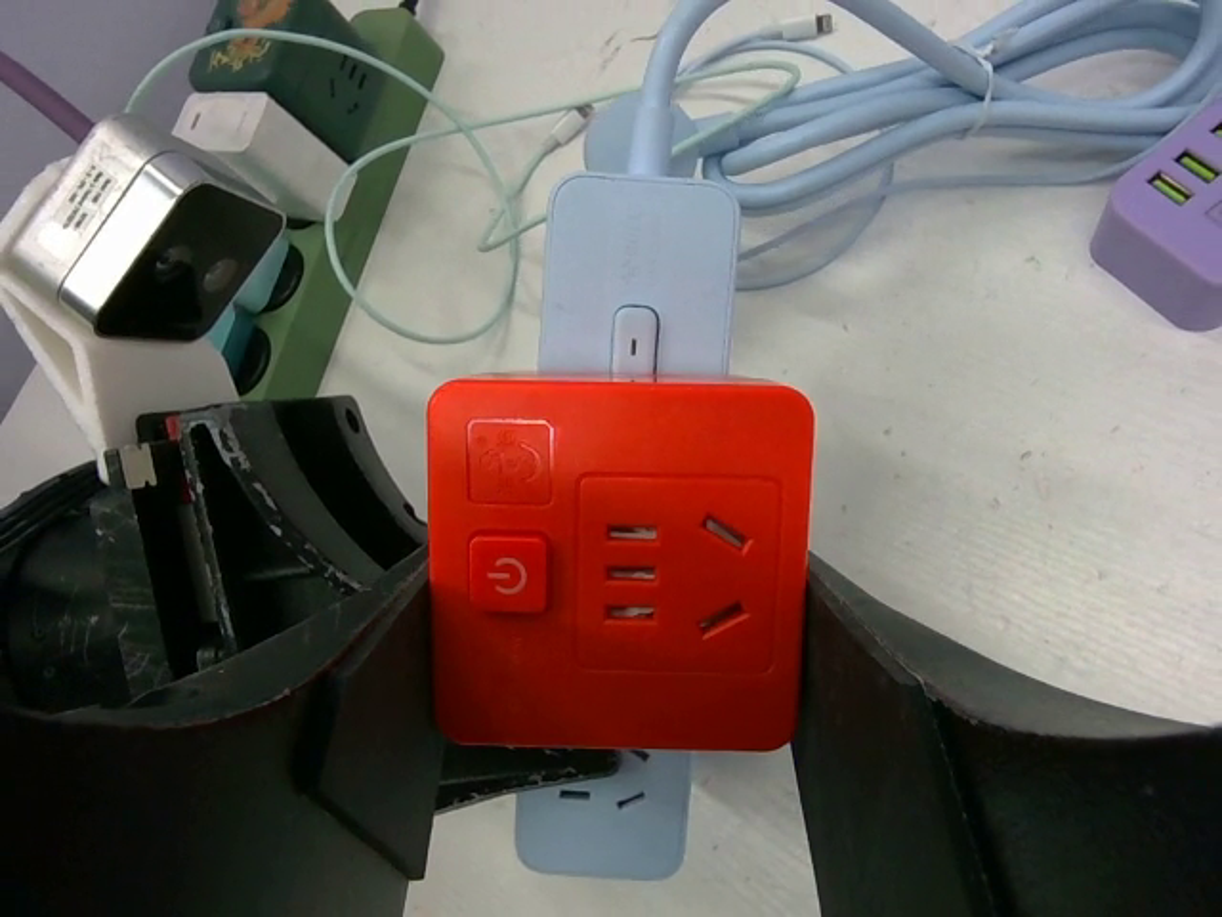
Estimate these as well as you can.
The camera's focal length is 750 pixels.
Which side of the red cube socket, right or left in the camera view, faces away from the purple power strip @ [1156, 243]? left
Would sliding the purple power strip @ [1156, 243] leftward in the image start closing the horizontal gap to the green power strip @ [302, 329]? yes
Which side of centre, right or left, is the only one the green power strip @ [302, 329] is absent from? right
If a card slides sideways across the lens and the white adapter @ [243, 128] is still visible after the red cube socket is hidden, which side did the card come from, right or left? right
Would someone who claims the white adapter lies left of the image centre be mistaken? no
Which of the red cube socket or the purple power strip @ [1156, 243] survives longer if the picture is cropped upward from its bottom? the purple power strip
